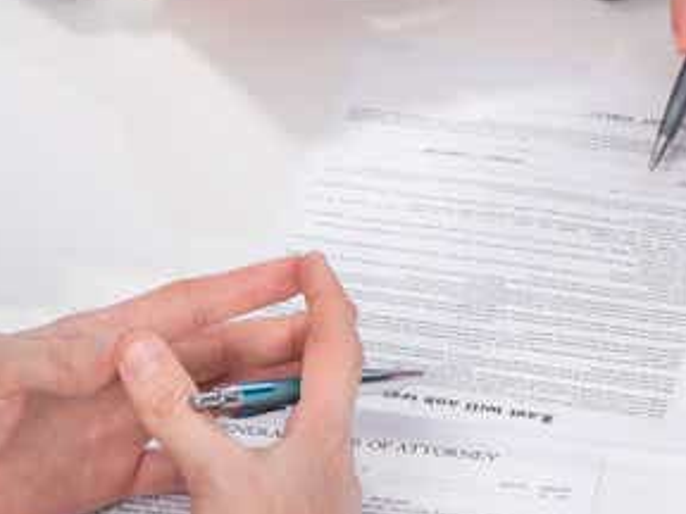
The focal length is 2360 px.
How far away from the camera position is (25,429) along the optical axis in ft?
3.91

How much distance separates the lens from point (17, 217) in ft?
4.55

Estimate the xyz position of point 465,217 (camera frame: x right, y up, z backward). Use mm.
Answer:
(71, 23, -1371)

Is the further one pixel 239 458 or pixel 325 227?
pixel 325 227

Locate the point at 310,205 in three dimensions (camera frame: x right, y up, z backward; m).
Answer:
(-0.02, 0.03, -1.39)

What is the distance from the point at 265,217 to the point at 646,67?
0.29 m

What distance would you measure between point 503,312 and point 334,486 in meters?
0.21

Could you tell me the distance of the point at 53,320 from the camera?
4.25ft

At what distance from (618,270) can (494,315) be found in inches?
3.2

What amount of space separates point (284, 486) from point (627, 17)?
1.87 ft

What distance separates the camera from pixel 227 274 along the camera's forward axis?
1.21 metres

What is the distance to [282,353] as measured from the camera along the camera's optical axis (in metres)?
1.23

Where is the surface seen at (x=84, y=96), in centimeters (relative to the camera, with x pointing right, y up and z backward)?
(-16, 10, -149)

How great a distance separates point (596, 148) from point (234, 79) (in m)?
0.24

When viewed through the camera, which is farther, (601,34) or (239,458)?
(601,34)

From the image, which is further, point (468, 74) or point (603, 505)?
point (468, 74)

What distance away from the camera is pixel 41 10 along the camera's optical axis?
5.17 feet

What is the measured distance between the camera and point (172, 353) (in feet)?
3.94

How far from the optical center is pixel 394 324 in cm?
130

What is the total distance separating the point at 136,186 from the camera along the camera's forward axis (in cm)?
141

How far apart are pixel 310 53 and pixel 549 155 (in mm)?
191
